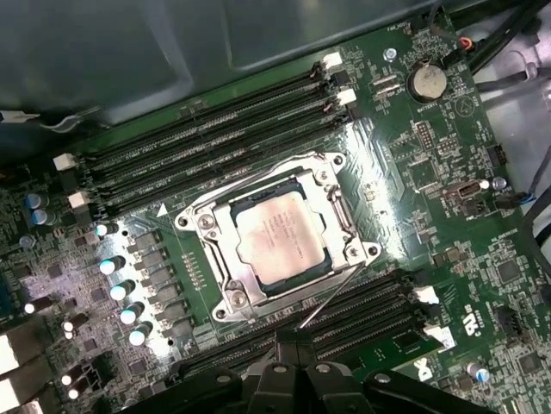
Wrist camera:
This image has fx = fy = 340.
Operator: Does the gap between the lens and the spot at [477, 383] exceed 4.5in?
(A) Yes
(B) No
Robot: A
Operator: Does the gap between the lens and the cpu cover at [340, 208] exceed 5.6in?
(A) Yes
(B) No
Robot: A
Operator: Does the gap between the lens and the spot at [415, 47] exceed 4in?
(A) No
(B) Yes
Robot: B
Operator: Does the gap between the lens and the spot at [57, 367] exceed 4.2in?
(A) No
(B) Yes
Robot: B
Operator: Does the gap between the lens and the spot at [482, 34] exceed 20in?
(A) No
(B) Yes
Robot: A
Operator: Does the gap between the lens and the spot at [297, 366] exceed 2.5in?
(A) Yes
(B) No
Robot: A
